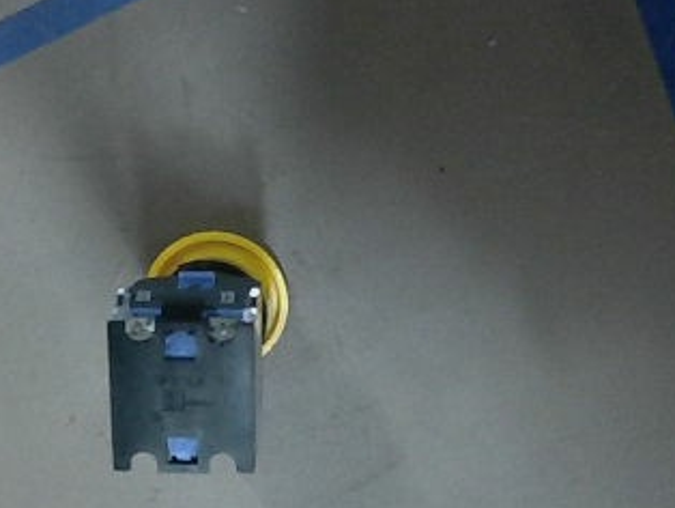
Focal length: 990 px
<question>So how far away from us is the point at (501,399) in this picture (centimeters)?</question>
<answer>The depth of the point at (501,399) is 26.9 cm.</answer>
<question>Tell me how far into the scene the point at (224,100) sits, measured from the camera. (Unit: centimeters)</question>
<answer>In this image, the depth of the point at (224,100) is roughly 24.8 cm.</answer>
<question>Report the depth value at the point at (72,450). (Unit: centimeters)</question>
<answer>The point at (72,450) appears at a camera distance of 26.7 cm.</answer>
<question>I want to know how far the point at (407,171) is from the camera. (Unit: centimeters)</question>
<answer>The camera sees the point at (407,171) at a depth of 25.4 cm.</answer>
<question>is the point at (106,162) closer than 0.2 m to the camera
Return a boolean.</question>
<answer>false</answer>
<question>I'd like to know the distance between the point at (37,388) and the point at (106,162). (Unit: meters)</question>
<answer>The distance separating the point at (37,388) and the point at (106,162) is roughly 0.065 m.</answer>
